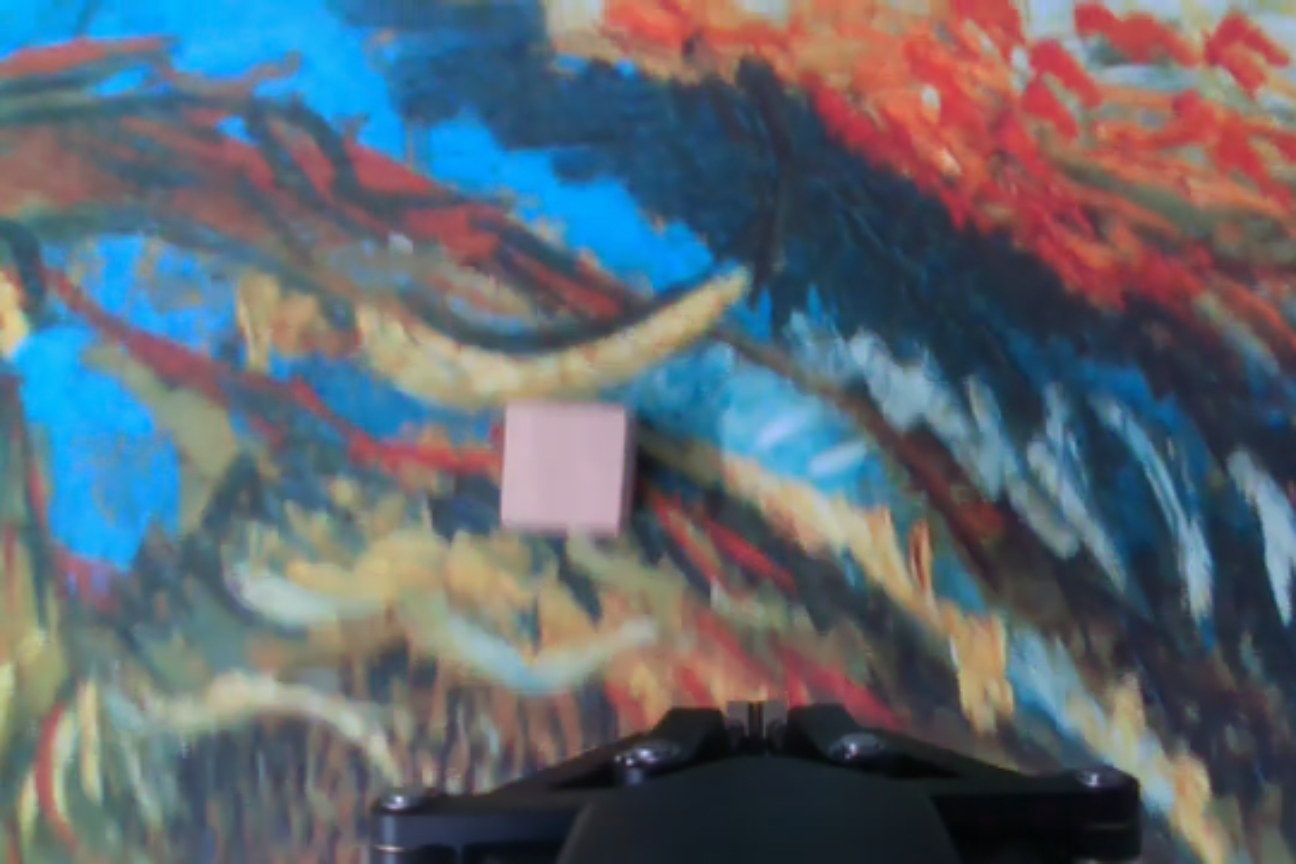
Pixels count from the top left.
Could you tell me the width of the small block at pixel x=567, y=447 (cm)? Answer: Best guess: 3.2 cm.
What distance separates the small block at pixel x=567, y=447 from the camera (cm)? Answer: 26.7 cm.
